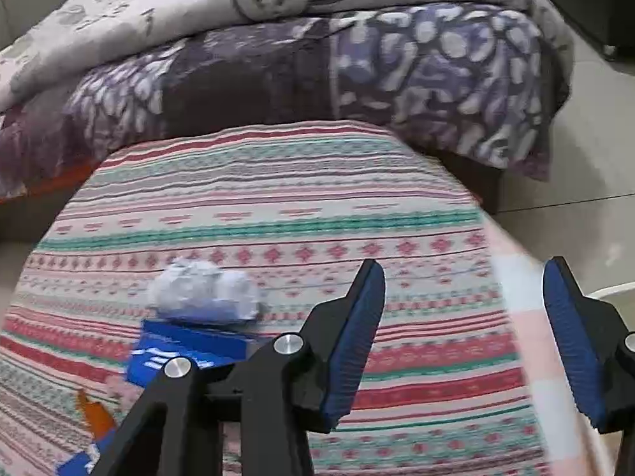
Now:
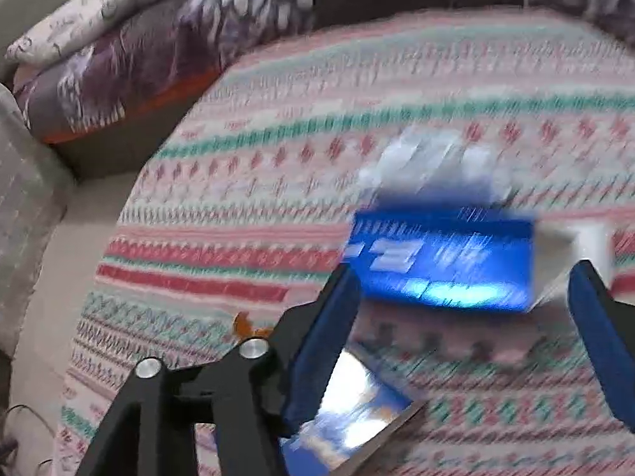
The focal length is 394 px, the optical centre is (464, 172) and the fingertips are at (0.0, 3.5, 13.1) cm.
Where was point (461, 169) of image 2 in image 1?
[214, 292]
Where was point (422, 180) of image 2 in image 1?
[182, 300]
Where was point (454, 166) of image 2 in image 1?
[209, 289]
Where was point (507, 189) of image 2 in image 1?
[254, 309]
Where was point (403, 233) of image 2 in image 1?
[168, 342]
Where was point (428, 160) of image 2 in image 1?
[188, 283]
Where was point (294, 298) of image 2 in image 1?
[116, 381]
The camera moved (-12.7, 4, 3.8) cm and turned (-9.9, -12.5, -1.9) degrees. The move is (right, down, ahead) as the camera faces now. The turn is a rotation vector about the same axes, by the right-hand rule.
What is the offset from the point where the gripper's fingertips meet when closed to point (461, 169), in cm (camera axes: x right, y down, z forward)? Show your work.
Same point in image 1: (214, 292)
Lens distortion: too large to triangulate
Depth ~ 23.8 cm
Right of the camera = (x - centre x) * depth / focal length = (461 - 464) * 23.8 / 394 = -0.2 cm
Down from the camera = (y - centre y) * depth / focal length = (169 - 172) * 23.8 / 394 = -0.2 cm
Offset = (right, down, depth) - fingertips = (-0.2, -0.2, 23.8) - (0.0, 3.5, 13.1) = (-0.2, -3.7, 10.7) cm
Between the fingers? no
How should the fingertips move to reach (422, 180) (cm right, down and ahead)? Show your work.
Same point in image 1: (182, 300)
Lens distortion: too large to triangulate
Depth ~ 22.8 cm
Right of the camera = (x - centre x) * depth / focal length = (422 - 464) * 22.8 / 394 = -2.4 cm
Down from the camera = (y - centre y) * depth / focal length = (180 - 172) * 22.8 / 394 = 0.5 cm
Offset = (right, down, depth) - fingertips = (-2.4, 0.5, 22.8) - (0.0, 3.5, 13.1) = (-2.4, -3.0, 9.7) cm
Between the fingers? no
